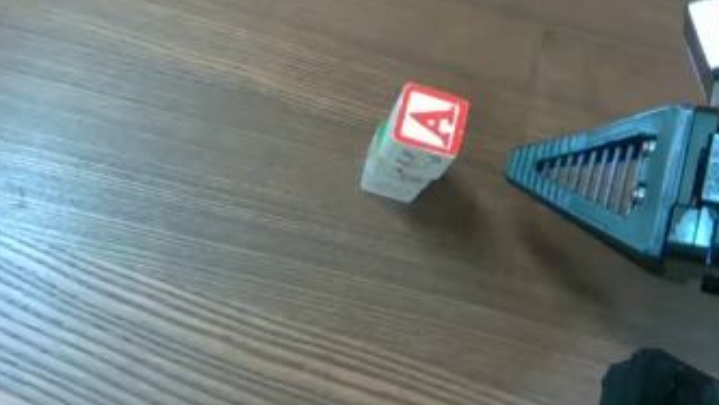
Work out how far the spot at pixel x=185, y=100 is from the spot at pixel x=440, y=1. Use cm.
17.2cm

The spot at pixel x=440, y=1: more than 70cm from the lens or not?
no

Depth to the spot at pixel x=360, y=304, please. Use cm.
37.7cm

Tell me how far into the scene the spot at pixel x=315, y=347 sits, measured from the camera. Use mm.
367mm

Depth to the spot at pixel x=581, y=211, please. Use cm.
31.3cm

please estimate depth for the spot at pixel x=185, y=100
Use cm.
39.4cm

